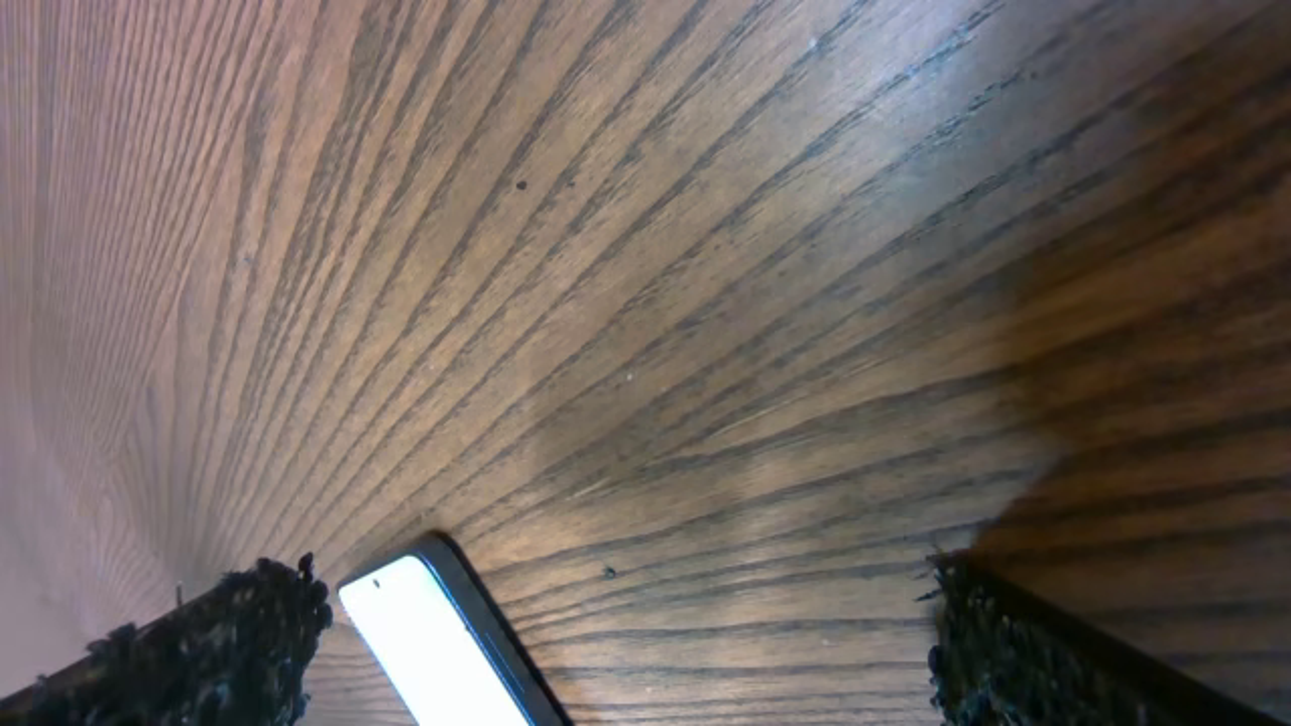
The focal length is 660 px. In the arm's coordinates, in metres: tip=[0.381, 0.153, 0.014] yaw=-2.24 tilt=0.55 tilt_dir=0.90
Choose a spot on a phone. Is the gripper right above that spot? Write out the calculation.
Phone: at (418, 606)
Going straight down, the gripper lands at: (723, 499)
Error right in the picture: about -0.085 m
Error up in the picture: about -0.066 m
Picture right, in the arm's axes = (cos(yaw), sin(yaw)) = (cos(-2.24), sin(-2.24)) = (-0.620, -0.784)
Picture up, in the arm's axes = (-sin(yaw), cos(yaw)) = (0.784, -0.620)
Move = error right * picture right + error up * picture up = -0.085 * (-0.620, -0.784) + (-0.066) * (0.784, -0.620) = (0.001, 0.108) m
New position = tip + move = (0.381, 0.153) + (0.001, 0.108) = (0.382, 0.261) m
Distance to move = sqrt(0.001^2 + 0.108^2) = 0.108 m
Lined up (within 0.02 m)? 0.108 >= 0.02, so no
